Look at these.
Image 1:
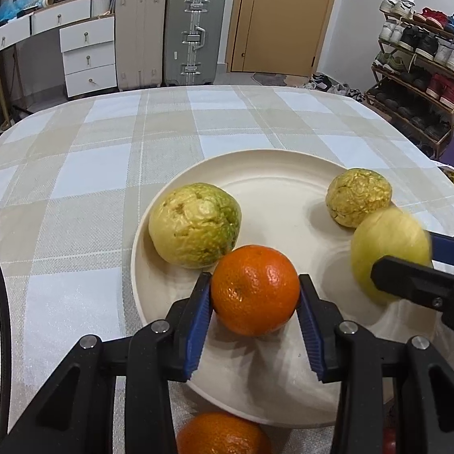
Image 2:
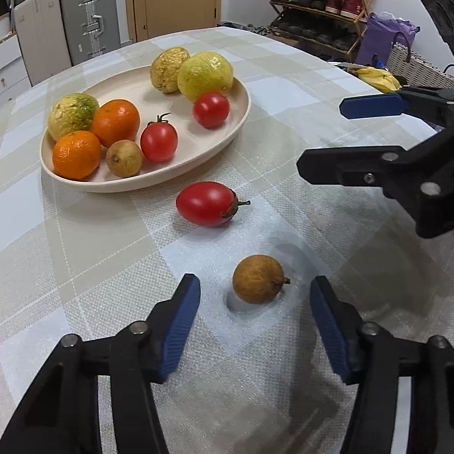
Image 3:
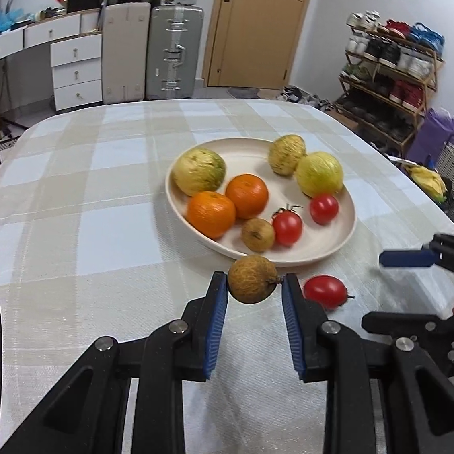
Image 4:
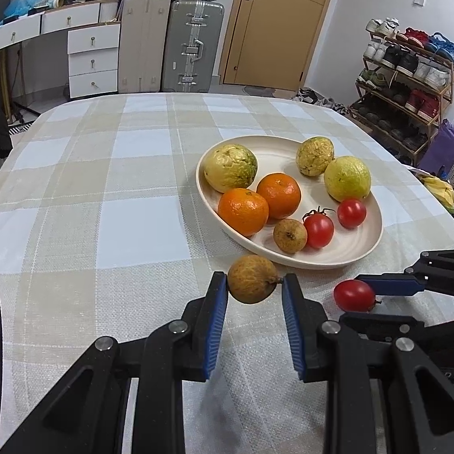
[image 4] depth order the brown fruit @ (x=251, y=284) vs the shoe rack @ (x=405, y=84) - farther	the shoe rack
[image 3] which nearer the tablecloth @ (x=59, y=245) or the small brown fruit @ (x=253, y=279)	the small brown fruit
